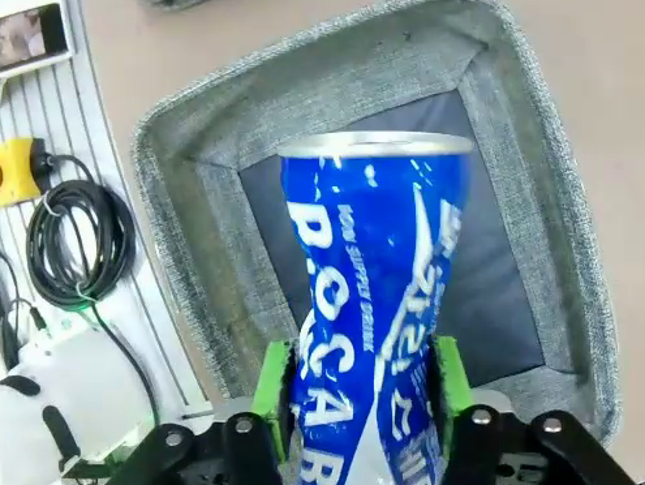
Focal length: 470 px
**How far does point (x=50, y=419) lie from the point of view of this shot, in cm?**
37.7cm

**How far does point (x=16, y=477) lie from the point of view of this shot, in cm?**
31.5cm

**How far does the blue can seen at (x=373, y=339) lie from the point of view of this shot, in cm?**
11.1cm

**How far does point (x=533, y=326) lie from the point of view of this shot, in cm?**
29.9cm

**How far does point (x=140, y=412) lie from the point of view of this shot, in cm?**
51.0cm

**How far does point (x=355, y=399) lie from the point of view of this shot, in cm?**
11.3cm

